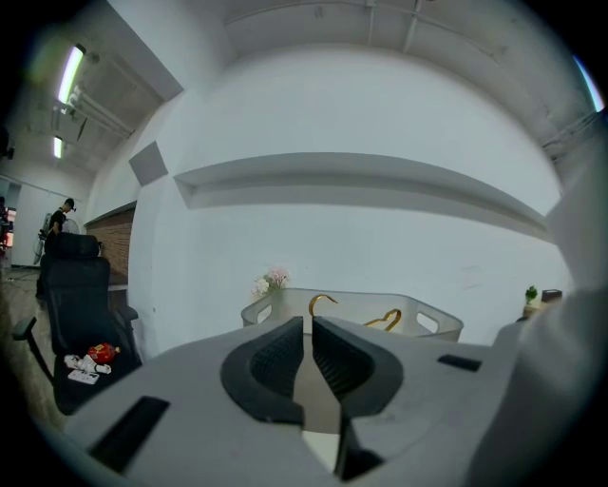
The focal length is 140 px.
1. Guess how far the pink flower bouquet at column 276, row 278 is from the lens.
49.7 cm.
